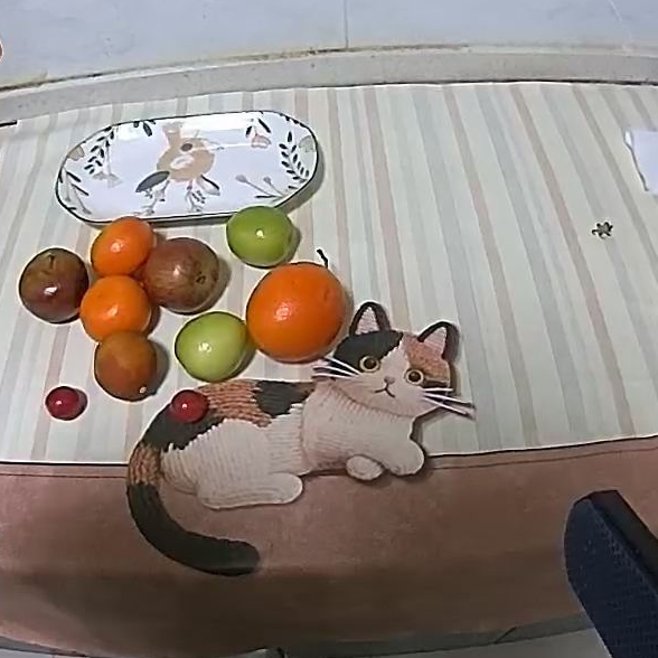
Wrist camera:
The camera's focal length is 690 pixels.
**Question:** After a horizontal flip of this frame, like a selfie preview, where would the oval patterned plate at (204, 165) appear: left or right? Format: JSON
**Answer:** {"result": "right"}

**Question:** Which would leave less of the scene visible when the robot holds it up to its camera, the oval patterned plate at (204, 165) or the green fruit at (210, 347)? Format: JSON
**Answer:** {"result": "the oval patterned plate"}

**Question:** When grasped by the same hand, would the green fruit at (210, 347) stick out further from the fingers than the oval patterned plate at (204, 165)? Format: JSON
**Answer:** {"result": "no"}

